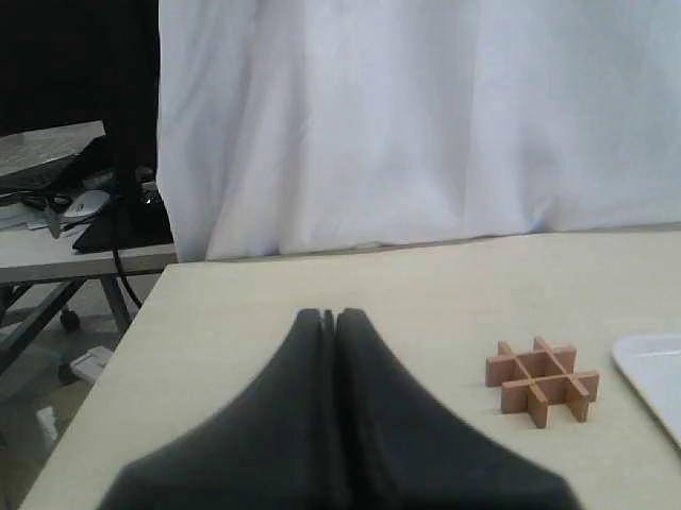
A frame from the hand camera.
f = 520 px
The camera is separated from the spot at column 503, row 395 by 41 centimeters.
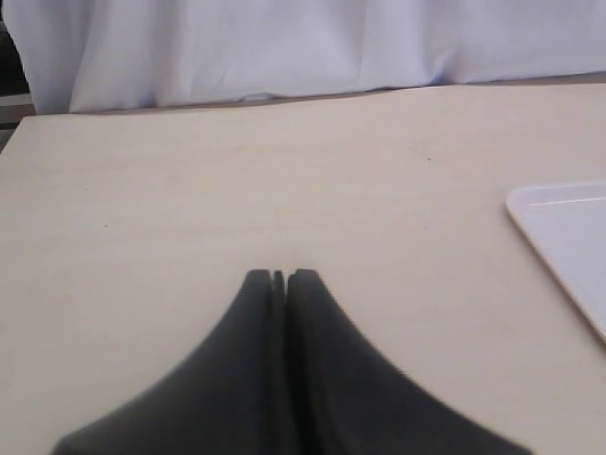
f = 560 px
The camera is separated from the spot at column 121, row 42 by 60 centimeters.
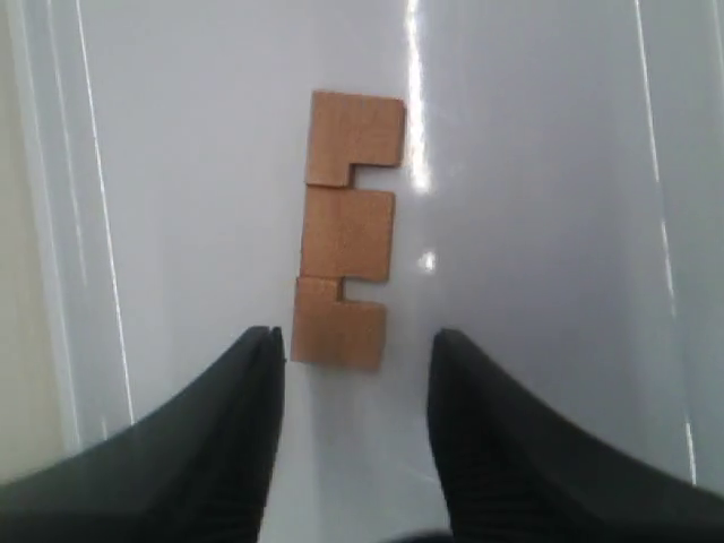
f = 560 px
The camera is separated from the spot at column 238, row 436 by 8 centimeters.
